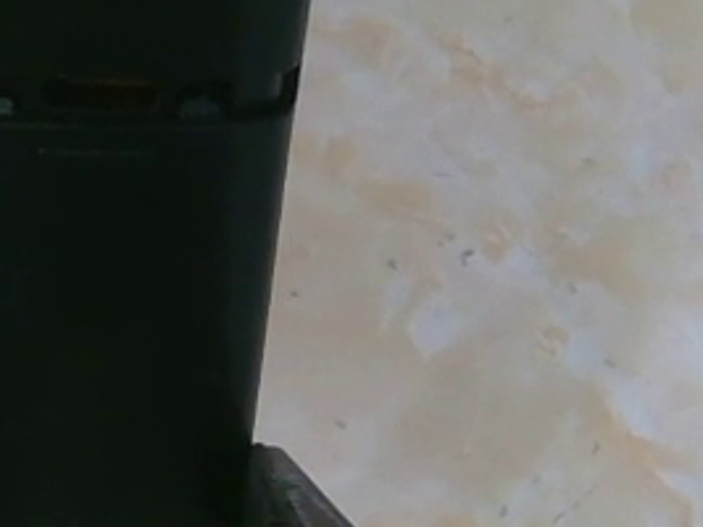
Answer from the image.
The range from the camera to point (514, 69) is 31.0 cm.
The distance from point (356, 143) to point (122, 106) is 19.8 cm.
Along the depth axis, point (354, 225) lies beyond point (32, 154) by 19.5 cm.
